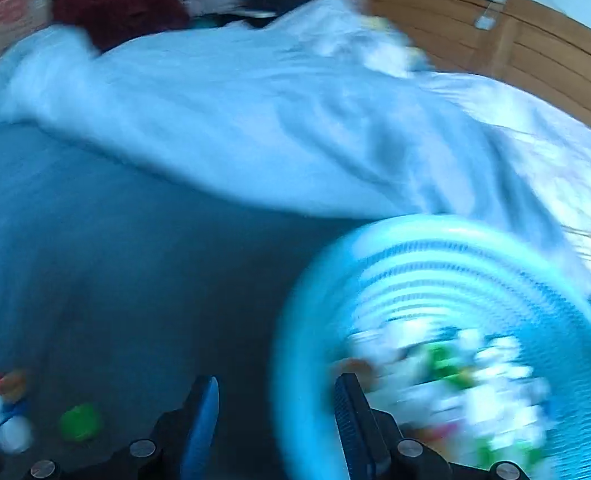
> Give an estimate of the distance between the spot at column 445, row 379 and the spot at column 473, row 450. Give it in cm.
~7.7 cm
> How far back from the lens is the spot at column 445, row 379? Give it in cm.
~27.3 cm
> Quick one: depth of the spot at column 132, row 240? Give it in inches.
~16.6 in
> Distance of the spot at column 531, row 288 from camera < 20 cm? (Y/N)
N
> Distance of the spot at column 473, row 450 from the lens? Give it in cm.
~20.5 cm
